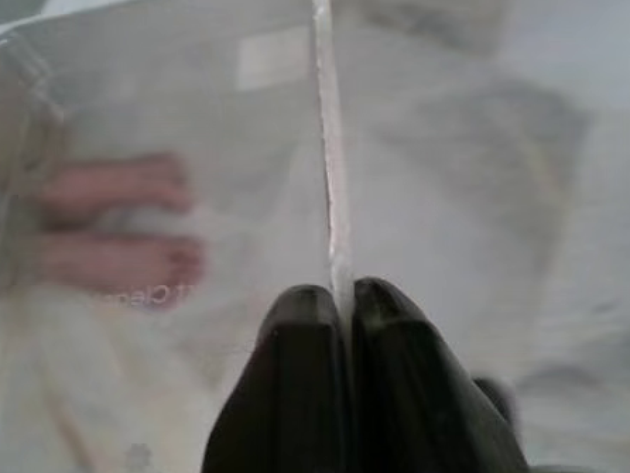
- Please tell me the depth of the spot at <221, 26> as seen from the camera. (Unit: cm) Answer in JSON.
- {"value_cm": 15.6}
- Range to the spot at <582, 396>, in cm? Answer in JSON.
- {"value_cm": 61.7}
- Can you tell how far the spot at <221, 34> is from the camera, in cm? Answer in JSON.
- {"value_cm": 15.8}
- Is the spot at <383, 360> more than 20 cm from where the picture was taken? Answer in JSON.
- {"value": false}
